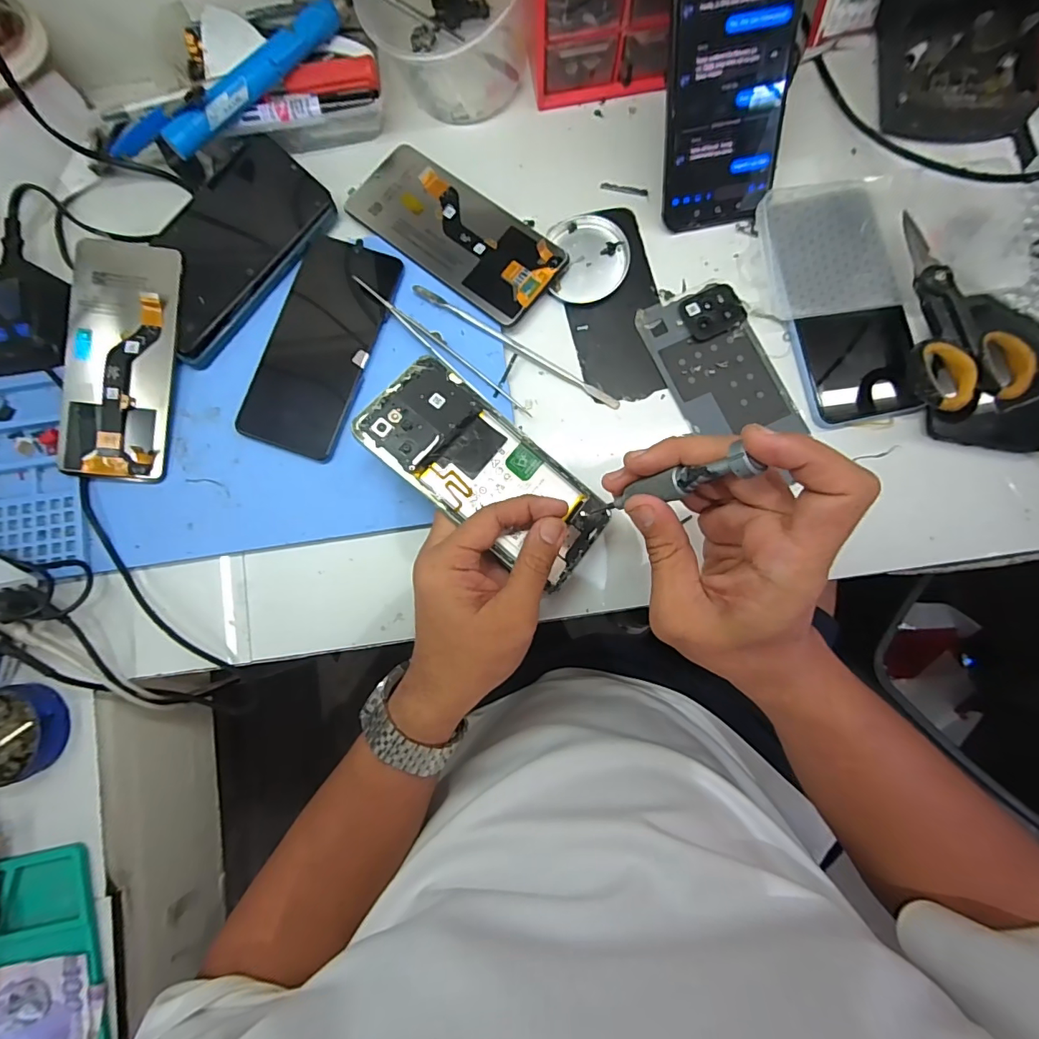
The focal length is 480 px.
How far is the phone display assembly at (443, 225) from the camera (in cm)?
35.7
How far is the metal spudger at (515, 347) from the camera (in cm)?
34.4
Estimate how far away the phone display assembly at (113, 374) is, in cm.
33.8
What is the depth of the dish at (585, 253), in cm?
35.3
